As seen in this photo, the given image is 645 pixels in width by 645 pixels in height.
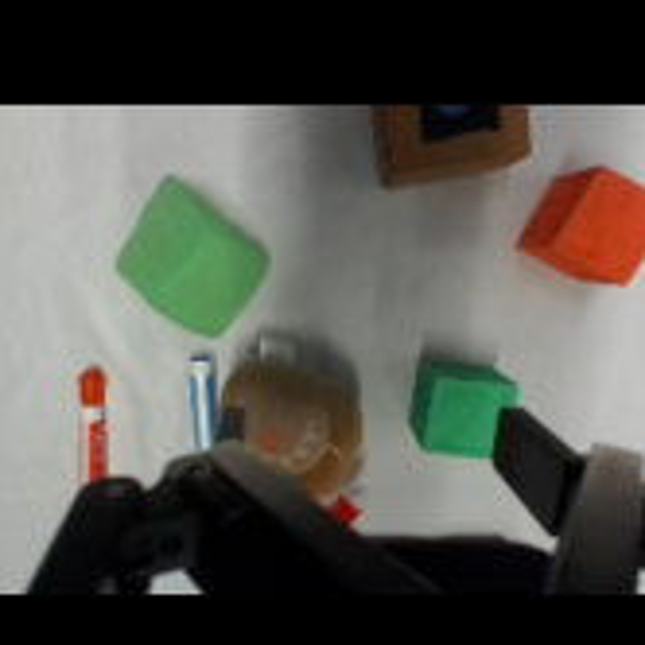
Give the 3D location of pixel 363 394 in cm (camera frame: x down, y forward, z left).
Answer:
(5.7, 37.1, -3.2)

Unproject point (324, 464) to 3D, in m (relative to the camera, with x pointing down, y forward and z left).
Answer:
(0.092, 0.300, -0.001)

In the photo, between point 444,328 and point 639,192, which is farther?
point 444,328

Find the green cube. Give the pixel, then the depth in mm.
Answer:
(464,406), 323 mm

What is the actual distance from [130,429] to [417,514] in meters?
0.247

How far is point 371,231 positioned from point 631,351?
21.6 centimetres

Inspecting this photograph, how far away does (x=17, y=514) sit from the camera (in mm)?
373

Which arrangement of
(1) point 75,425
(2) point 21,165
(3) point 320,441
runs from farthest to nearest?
1. (1) point 75,425
2. (2) point 21,165
3. (3) point 320,441

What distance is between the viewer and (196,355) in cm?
36.0

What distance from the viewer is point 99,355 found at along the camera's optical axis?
357 mm

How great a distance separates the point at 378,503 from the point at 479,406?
126mm

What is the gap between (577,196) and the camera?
1.032 ft

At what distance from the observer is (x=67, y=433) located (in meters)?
0.365

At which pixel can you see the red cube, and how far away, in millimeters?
[600,227], 311 millimeters

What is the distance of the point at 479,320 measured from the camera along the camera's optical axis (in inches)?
14.46

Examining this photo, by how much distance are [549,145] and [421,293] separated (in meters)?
0.131

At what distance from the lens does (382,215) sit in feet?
1.160

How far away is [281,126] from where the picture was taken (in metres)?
0.342

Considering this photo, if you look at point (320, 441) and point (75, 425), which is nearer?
point (320, 441)
